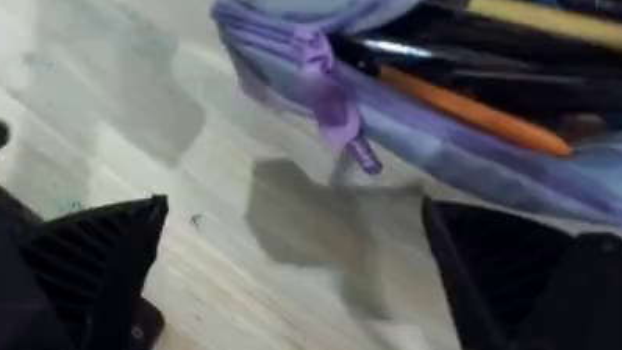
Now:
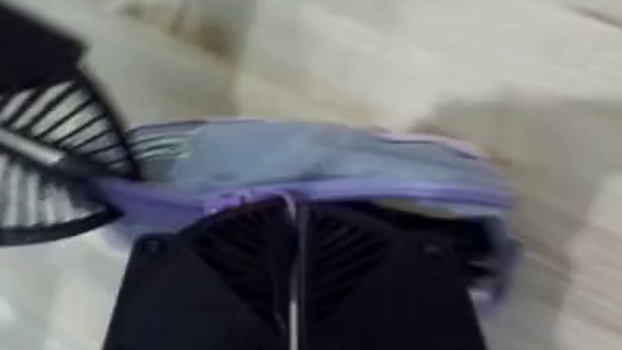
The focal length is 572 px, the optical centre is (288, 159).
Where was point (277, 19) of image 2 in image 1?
out of view
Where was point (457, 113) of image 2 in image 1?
out of view
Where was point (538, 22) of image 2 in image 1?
out of view
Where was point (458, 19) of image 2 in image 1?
out of view
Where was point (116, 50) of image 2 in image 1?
out of view
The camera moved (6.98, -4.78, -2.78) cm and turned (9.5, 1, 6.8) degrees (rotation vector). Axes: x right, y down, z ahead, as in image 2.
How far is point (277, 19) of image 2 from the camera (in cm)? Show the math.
Match in image 1: out of view, so can't triangulate
Depth by eye: about 32.2 cm
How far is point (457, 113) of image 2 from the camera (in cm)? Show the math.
Match in image 1: out of view, so can't triangulate
Depth by eye: about 29.5 cm
